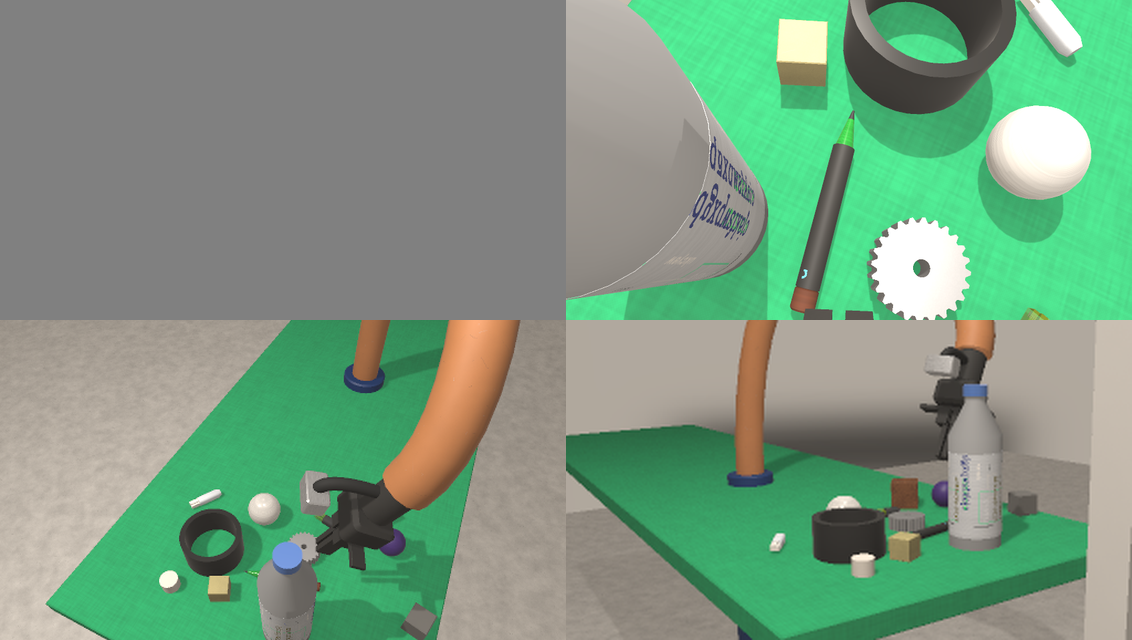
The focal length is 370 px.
Range to the bottle seen at column 646, row 164 (centimeters)? Roughly is fine. -> Around 7cm.
quick q: the plug seen at column 1054, row 26 under 39cm from the cam? -> Yep.
From the camera, how far is the ball seen at column 1037, row 152 (centimeters)? Roughly is fine. -> Somewhere near 18cm.
In this picture, how far from the camera is the cube seen at column 802, row 52 (centimeters)? Roughly is fine. -> It's 21cm away.
How far from the camera would you say the gear seen at column 933, row 273 is (centimeters)? Roughly is fine. -> 19cm or so.
Compute the depth of the marker seen at column 824, row 221 in camera coordinates. Answer in centimeters. Roughly is fine. -> 20cm or so.
depth of the spot at pixel column 704, row 50
Answer in centimeters. Roughly is fine. -> Roughly 23cm.
